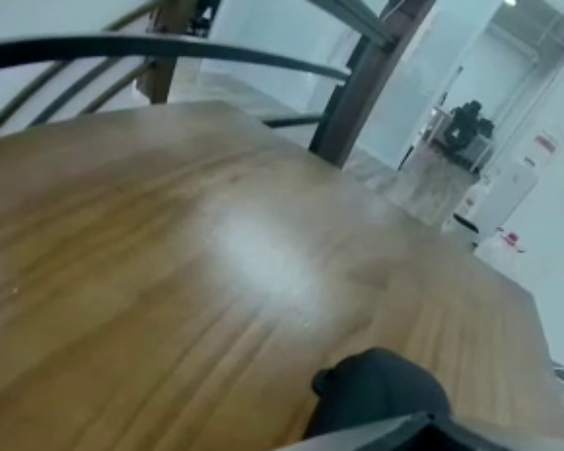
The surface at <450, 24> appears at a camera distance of 96 in.
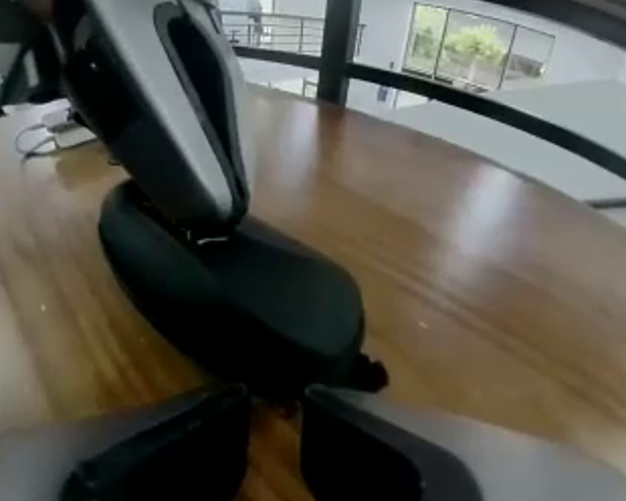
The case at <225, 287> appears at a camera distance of 4 in.
